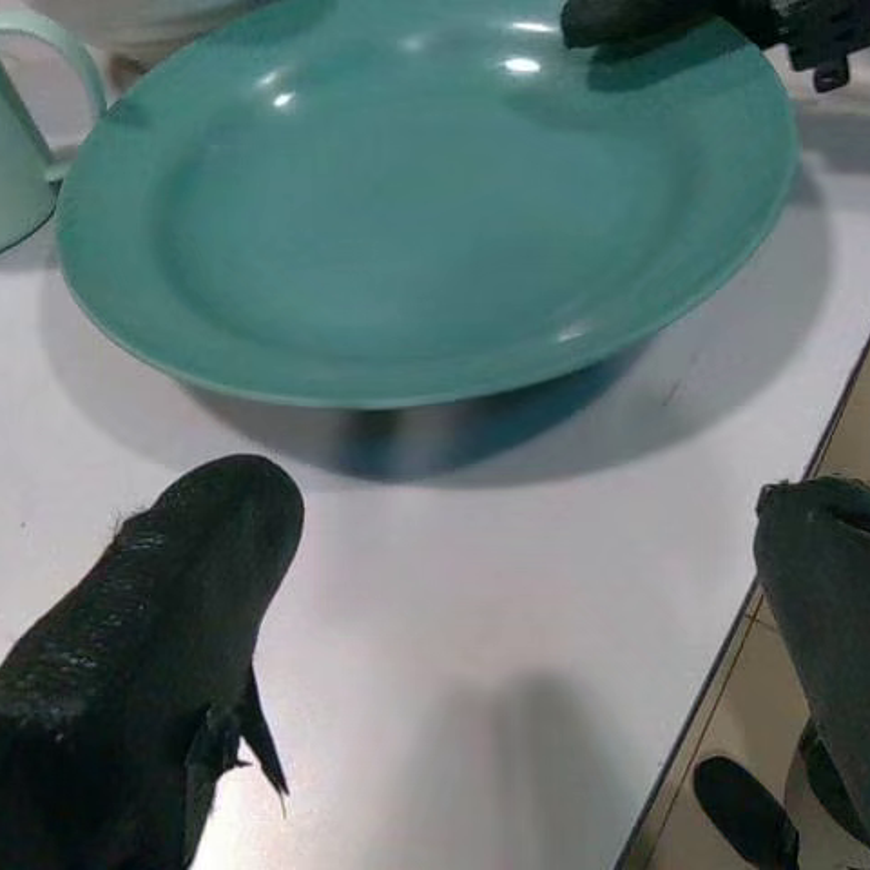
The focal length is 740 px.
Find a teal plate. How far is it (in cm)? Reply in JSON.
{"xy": [356, 203], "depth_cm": 24.8}
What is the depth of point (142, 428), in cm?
21.7
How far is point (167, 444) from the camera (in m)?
0.212
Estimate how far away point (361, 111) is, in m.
0.279
